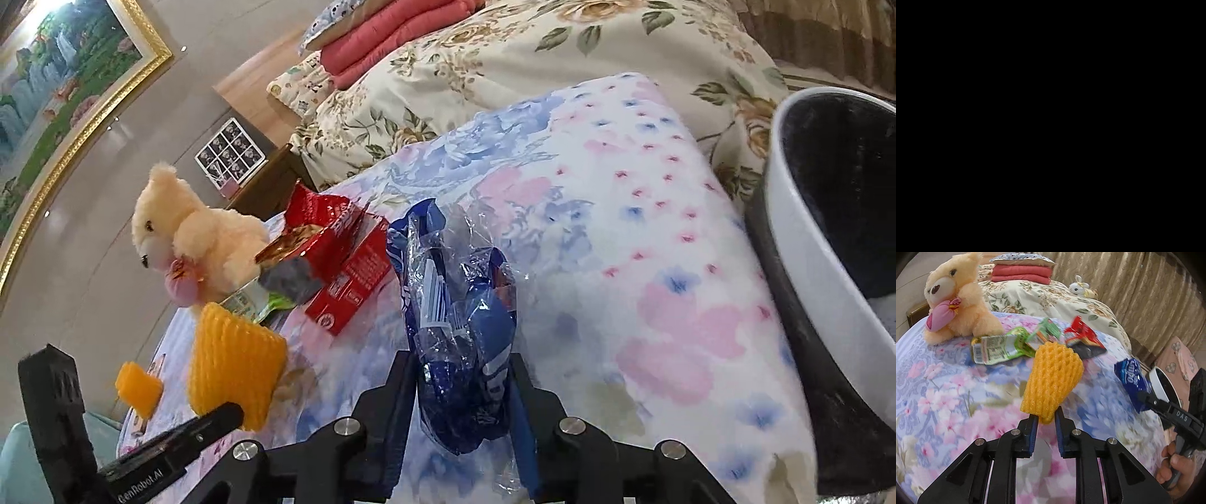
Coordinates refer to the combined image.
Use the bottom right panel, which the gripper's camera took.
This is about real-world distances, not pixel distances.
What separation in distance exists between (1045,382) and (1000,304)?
88.9 cm

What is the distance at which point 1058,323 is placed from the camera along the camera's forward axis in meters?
0.335

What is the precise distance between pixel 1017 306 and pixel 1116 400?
0.797 m

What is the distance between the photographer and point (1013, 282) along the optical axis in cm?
67.4

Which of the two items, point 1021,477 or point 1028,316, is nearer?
point 1021,477

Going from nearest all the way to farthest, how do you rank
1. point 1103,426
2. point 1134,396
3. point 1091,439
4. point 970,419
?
1. point 1091,439
2. point 970,419
3. point 1103,426
4. point 1134,396

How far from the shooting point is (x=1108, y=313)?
2.182 feet

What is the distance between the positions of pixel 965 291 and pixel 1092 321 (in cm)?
66.0

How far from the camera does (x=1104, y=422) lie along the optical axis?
15.2 centimetres

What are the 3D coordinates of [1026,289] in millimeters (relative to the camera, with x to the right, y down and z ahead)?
(-130, -613, 644)

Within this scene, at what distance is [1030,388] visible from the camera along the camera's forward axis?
0.101m

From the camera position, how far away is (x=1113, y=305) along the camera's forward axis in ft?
4.169

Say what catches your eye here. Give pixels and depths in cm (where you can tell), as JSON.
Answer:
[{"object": "white bunny toy", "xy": [1079, 287], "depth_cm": 77.2}, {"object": "floral bedspread", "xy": [944, 391], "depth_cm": 12.6}, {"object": "cream teddy bear", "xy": [954, 302]}, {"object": "red snack bag", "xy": [1081, 335], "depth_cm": 17.3}, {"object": "orange foam fruit net", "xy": [1053, 376]}, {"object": "green snack bag", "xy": [997, 349], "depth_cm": 17.5}]

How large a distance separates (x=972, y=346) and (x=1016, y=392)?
9.6 cm

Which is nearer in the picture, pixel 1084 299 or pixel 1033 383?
pixel 1033 383

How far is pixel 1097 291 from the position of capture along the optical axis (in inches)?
47.53

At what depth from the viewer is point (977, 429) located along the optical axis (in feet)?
0.365

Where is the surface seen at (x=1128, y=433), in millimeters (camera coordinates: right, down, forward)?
(136, 88, 147)
